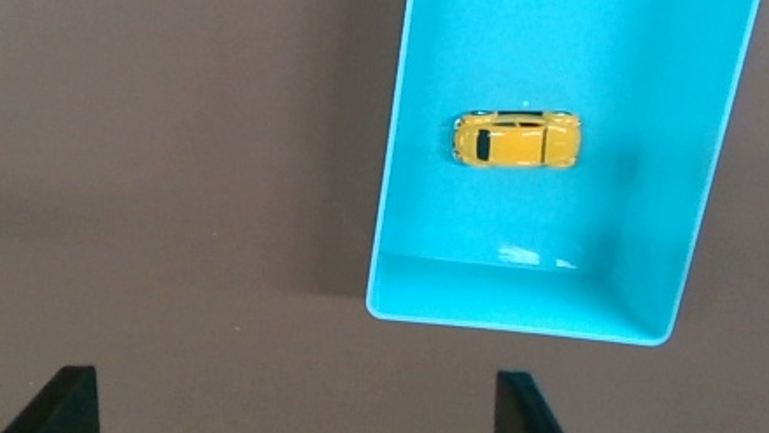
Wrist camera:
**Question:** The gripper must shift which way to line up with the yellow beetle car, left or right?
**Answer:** right

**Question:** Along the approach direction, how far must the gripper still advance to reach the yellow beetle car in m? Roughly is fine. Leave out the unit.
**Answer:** 0.39

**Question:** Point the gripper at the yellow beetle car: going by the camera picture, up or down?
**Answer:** up

